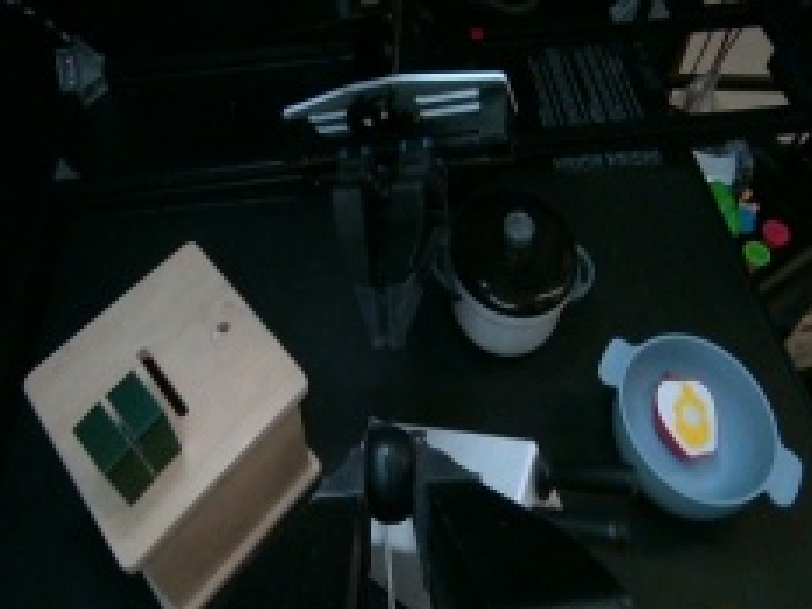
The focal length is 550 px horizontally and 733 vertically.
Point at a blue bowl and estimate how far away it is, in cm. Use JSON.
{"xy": [750, 460], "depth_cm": 43.7}
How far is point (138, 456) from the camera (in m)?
0.332
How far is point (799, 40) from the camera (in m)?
0.653
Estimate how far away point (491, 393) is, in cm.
50.4
